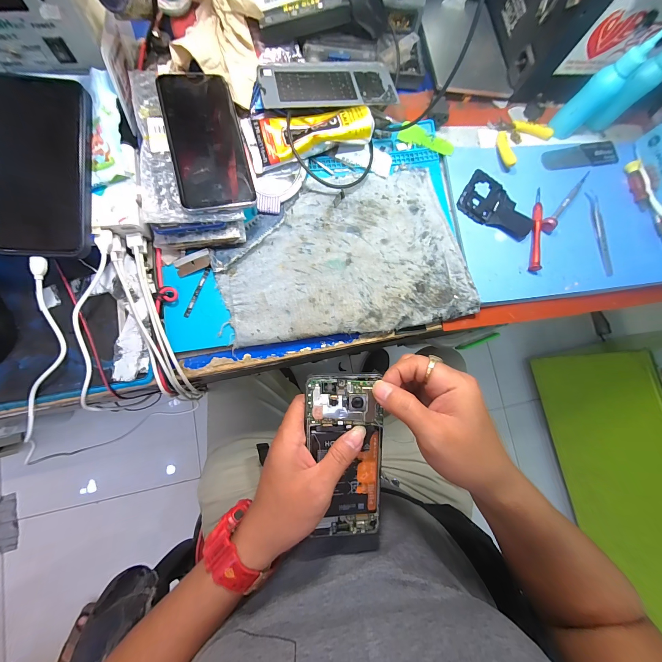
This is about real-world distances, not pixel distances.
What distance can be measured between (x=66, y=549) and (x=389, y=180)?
5.181ft

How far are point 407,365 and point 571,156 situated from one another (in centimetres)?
40.1

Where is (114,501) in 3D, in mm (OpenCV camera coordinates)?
(-851, 668, 1105)

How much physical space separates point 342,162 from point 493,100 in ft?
0.794

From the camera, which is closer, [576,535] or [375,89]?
[576,535]

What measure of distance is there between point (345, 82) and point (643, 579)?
5.344 ft

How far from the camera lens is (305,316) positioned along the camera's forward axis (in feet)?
1.029

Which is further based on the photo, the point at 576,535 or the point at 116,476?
the point at 116,476

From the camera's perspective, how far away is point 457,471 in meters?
0.219

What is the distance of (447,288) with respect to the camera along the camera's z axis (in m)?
0.338

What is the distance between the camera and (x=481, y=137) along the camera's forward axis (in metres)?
0.380

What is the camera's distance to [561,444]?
1143 millimetres

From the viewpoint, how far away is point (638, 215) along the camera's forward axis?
1.294 ft

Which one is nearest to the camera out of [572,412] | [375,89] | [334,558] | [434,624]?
[434,624]

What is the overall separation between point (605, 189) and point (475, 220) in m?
0.193

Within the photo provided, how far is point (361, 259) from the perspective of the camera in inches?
13.18

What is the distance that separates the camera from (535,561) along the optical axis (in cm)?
27.1

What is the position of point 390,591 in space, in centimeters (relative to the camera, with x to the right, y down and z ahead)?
(5.7, 25.2, 27.3)

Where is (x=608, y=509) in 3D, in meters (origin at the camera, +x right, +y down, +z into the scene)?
(0.989, 0.636, 1.003)

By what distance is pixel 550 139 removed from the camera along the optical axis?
1.287 ft

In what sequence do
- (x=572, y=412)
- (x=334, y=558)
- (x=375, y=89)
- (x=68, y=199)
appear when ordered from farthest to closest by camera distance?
(x=572, y=412)
(x=375, y=89)
(x=334, y=558)
(x=68, y=199)

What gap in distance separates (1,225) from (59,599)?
1.474 meters

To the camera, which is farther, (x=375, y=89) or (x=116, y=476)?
(x=116, y=476)
